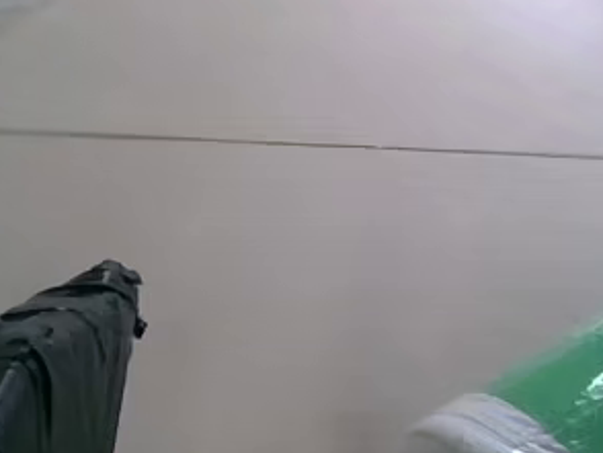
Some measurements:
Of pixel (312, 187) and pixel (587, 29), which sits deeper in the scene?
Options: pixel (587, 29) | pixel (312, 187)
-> pixel (587, 29)
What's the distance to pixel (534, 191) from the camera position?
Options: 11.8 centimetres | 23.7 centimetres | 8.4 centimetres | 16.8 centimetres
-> 23.7 centimetres
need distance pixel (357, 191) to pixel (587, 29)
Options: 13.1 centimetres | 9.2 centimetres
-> 13.1 centimetres
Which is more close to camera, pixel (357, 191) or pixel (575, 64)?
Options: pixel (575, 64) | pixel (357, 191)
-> pixel (357, 191)
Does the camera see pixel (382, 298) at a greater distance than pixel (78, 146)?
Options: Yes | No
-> No
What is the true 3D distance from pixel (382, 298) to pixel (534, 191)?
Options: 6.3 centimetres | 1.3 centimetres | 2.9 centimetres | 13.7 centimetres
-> 6.3 centimetres
